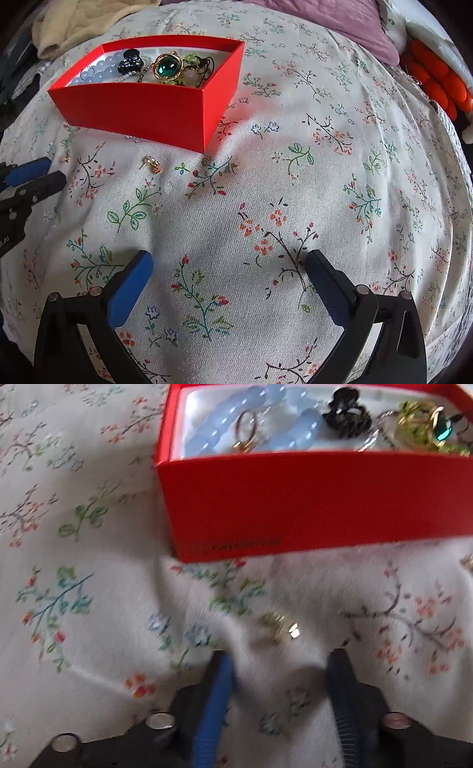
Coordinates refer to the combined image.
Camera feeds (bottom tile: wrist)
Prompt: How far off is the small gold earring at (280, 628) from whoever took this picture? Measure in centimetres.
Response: 13.2 centimetres

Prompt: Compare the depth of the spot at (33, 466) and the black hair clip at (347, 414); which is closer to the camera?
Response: the black hair clip at (347, 414)

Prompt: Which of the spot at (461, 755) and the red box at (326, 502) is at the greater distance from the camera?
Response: the red box at (326, 502)

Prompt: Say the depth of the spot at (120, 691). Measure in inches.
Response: 4.6 inches

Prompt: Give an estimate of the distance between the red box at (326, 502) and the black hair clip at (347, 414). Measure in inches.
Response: 2.1 inches

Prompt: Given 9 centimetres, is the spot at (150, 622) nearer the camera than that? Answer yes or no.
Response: no

